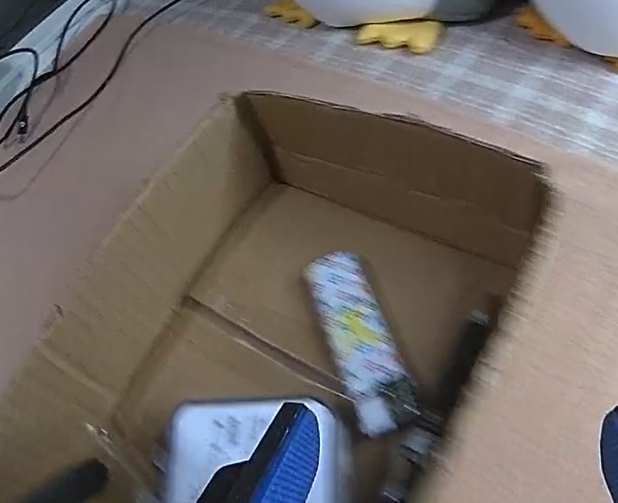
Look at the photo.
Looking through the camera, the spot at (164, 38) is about 46 centimetres away.
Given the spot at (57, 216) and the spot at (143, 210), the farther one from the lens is the spot at (57, 216).
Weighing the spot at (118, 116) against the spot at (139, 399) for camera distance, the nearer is the spot at (139, 399).
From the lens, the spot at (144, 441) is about 24 centimetres away.
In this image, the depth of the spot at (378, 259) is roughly 25 centimetres.
